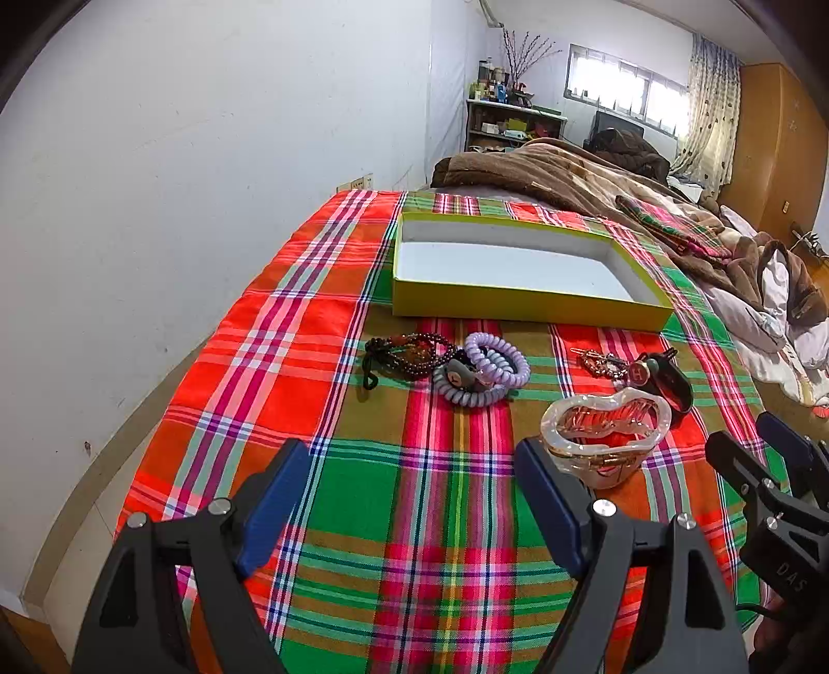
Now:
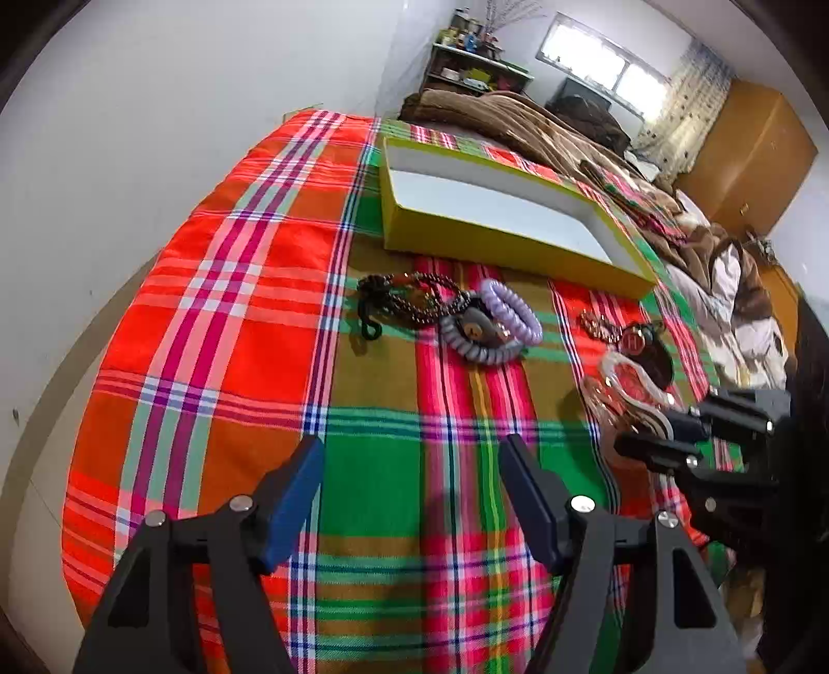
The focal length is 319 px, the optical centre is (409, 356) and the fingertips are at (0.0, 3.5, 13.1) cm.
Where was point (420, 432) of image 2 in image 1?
[399, 460]
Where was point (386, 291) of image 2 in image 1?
[386, 350]
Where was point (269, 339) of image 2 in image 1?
[294, 388]
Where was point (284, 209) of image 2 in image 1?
[316, 287]
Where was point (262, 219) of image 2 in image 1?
[298, 296]
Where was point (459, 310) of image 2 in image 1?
[445, 362]
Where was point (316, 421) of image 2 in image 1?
[320, 448]
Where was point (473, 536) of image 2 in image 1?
[433, 549]
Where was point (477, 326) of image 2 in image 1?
[457, 374]
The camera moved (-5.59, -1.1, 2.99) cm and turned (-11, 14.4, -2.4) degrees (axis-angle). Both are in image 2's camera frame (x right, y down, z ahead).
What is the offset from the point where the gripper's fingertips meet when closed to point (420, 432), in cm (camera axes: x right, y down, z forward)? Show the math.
Same point in image 1: (399, 460)
Lens distortion: small
Without the rotation = (399, 460) rotated by (11, -14.4, 2.4) degrees = (315, 396)
Shift in x = 315 - 420 = -105 px
Pixels from centre = 315 - 409 = -94 px
Depth = (focal length × move right - pixels from centre × move ahead) / shift = (319 × (-5.59) - (-94) × 2.99) / (-105) = (-1783.21 - (-281.06)) / (-105) = -1502.15 / (-105) = 14.3 cm
Right of the camera = (x - centre x) × depth / focal length = (420 - 409) × 14.3 / 319 = 0.5 cm
Down from the camera = (y - centre y) × depth / focal length = (432 - 356) × 14.3 / 319 = 3.4 cm
Offset = (right, down, depth) - fingertips = (0.5, 3.4, 14.3) - (0.0, 3.5, 13.1) = (0.5, -0.1, 1.2) cm
Between the fingers? maybe
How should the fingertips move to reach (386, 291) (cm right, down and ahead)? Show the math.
Same point in image 1: (386, 350)
Lens distortion: small
Without the rotation = (386, 350) rotated by (11, -14.4, 2.4) degrees = (302, 283)
Shift in x = 302 - 386 = -84 px
Pixels from centre = 302 - 409 = -107 px
Depth = (focal length × move right - pixels from centre × move ahead) / shift = (319 × (-5.59) - (-107) × 2.99) / (-84) = (-1783.21 - (-319.93)) / (-84) = -1463.28 / (-84) = 17.4 cm
Right of the camera = (x - centre x) × depth / focal length = (386 - 409) × 17.4 / 319 = -1.3 cm
Down from the camera = (y - centre y) × depth / focal length = (291 - 356) × 17.4 / 319 = -3.5 cm
Offset = (right, down, depth) - fingertips = (-1.3, -3.5, 17.4) - (0.0, 3.5, 13.1) = (-1.3, -7.0, 4.3) cm
Between the fingers? no
